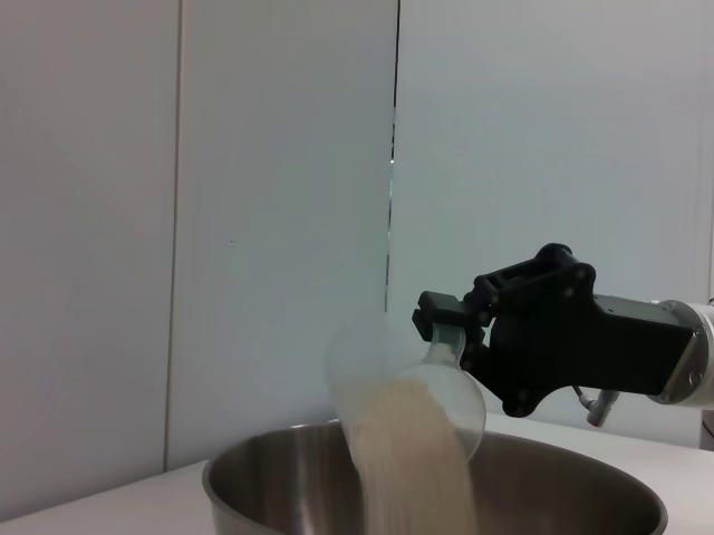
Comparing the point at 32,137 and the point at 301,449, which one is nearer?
the point at 301,449

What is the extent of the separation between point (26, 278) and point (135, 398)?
0.474ft

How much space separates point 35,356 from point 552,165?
1.961 feet

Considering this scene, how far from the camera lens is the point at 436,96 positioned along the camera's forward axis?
0.896m

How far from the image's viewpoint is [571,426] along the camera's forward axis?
0.813 metres

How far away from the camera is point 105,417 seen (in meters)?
0.552

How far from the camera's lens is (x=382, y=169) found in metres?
0.906

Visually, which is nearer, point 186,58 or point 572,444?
point 186,58

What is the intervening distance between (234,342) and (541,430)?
1.216ft

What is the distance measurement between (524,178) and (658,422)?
31.8cm

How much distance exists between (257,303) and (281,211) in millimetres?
104

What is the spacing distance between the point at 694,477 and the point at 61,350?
56.4 cm

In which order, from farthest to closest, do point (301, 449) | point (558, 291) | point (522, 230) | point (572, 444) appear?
point (522, 230)
point (572, 444)
point (301, 449)
point (558, 291)

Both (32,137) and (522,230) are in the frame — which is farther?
(522,230)

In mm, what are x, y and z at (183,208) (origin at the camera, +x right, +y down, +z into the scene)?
(-148, -55, 609)

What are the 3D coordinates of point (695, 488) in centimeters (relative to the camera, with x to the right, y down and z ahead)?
(30.5, 19.3, 60.6)

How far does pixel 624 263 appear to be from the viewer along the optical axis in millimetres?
775

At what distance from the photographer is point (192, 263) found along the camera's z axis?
622 mm

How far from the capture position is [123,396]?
566 mm

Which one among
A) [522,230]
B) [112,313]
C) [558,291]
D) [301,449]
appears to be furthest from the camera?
[522,230]

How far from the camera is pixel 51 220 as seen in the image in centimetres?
50.1

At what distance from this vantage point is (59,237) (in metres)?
0.507

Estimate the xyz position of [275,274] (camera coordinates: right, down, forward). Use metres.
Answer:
(-0.080, 0.005, 0.725)
